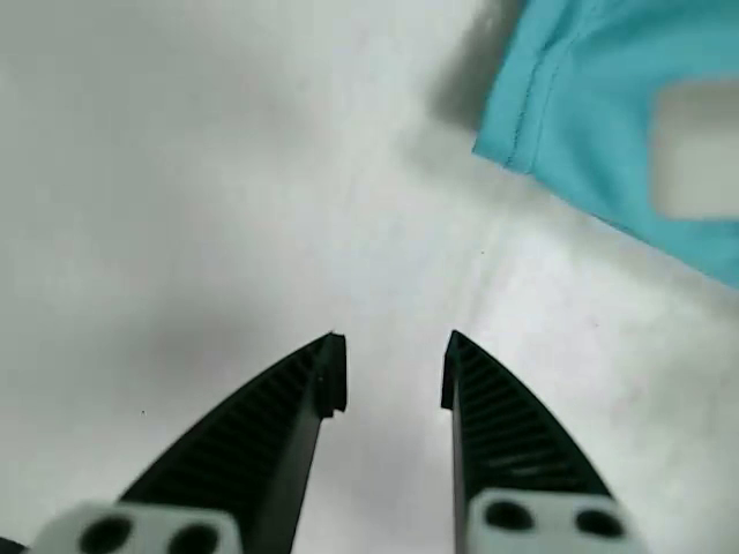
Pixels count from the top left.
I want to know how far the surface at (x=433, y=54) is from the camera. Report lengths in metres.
0.179
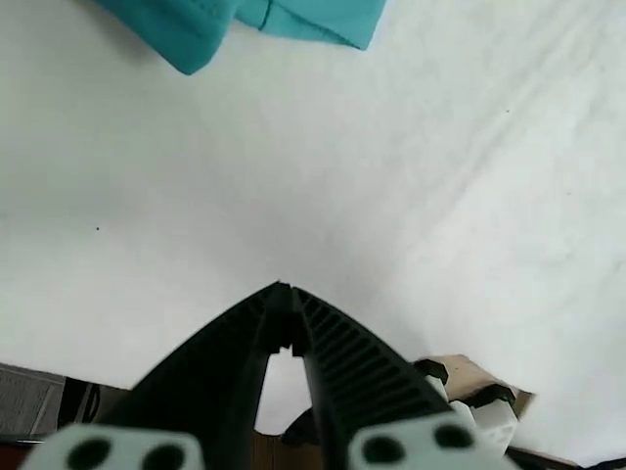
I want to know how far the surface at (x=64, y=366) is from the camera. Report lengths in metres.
0.212
